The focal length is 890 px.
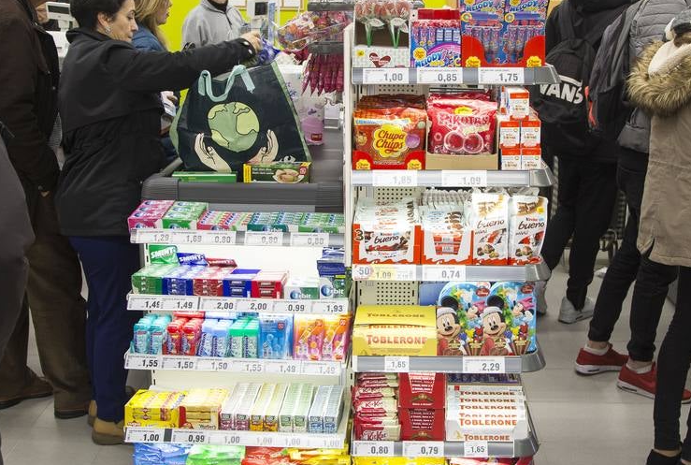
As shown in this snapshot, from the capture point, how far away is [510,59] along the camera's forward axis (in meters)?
2.62

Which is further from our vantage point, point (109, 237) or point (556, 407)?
point (556, 407)

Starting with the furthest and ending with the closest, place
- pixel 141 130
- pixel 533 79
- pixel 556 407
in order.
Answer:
pixel 556 407 > pixel 141 130 > pixel 533 79

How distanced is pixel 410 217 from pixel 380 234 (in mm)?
150

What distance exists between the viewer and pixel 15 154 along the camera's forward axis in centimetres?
348

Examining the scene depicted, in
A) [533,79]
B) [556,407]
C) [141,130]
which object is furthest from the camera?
[556,407]

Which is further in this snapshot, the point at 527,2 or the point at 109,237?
the point at 109,237

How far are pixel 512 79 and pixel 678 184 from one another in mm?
755

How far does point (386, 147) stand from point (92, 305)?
1454 millimetres

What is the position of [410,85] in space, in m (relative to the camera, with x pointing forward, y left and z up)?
(2.97, -0.22, 0.49)

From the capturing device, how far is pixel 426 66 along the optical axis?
2601 millimetres

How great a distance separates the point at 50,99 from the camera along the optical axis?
364cm

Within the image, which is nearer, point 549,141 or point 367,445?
point 367,445

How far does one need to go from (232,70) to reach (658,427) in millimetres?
2007

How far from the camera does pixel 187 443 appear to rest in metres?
2.83

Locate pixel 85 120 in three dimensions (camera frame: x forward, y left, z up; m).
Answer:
(3.18, 0.91, 0.40)

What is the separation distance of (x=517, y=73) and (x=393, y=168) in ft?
1.51

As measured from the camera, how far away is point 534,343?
2.73m

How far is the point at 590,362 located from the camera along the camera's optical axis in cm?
433

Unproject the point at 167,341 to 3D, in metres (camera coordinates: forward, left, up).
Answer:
(2.81, 0.55, -0.34)

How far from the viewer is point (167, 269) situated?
2.84m

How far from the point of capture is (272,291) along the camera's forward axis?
2.78 meters

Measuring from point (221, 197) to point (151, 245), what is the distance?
0.27 meters
